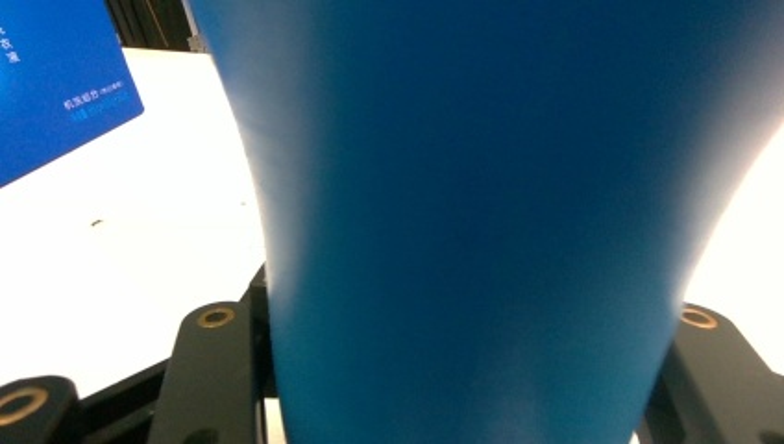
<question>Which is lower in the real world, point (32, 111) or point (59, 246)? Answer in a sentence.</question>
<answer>The one that's lower is point (59, 246).</answer>
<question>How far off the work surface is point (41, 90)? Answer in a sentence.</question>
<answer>Measured up from the work surface, point (41, 90) is at 4.3 cm.</answer>
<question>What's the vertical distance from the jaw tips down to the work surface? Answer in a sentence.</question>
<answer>The tool tip's height over the work surface is 5.5 cm.</answer>
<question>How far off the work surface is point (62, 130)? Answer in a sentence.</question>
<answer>Relative to the work surface, the height of point (62, 130) is 1.6 cm.</answer>
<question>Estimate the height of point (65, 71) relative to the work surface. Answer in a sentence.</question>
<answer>Point (65, 71) is 4.8 cm above the work surface.</answer>
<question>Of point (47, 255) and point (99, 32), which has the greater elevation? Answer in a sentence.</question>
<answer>Of point (47, 255) and point (99, 32), point (99, 32) is higher.</answer>
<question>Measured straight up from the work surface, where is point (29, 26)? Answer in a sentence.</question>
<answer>Point (29, 26) is 7.7 cm above the work surface.</answer>
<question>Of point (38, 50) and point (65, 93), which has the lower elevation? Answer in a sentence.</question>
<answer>The one that's lower is point (65, 93).</answer>
